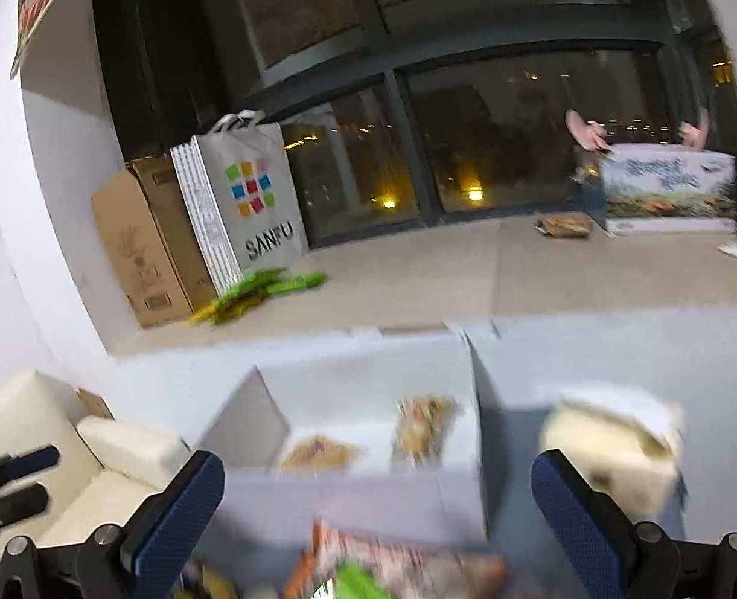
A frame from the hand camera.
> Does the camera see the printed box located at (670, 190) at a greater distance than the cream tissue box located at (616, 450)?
yep
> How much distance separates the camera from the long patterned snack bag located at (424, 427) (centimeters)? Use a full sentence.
The long patterned snack bag located at (424, 427) sits 38.1 cm from the camera.
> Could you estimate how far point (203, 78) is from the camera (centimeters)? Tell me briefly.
Measured from the camera, point (203, 78) is 113.7 cm away.
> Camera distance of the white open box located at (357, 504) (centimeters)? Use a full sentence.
Relative to the camera, the white open box located at (357, 504) sits at a depth of 27.4 cm.
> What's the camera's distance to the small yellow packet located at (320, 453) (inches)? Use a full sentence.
The z-distance from the camera to the small yellow packet located at (320, 453) is 17.2 in.
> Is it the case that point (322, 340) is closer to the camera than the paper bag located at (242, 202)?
yep
